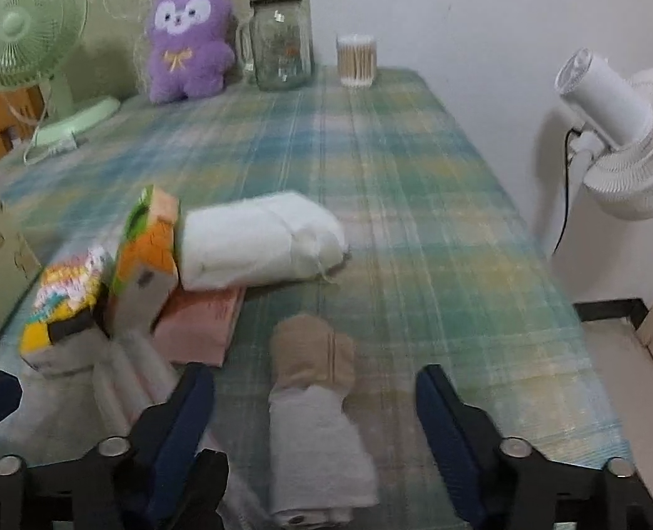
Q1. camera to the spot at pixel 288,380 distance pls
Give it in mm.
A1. ~149 mm

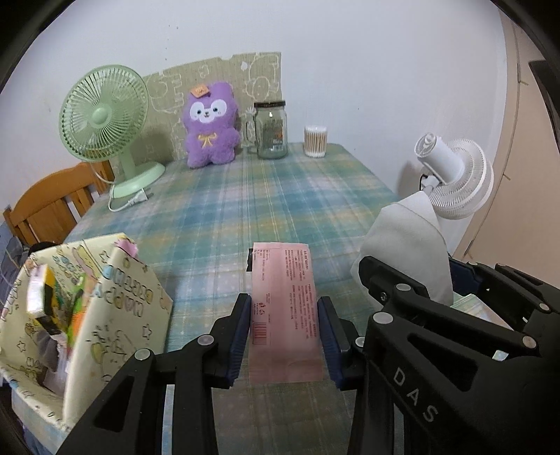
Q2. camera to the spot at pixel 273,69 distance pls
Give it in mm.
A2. ~420 mm

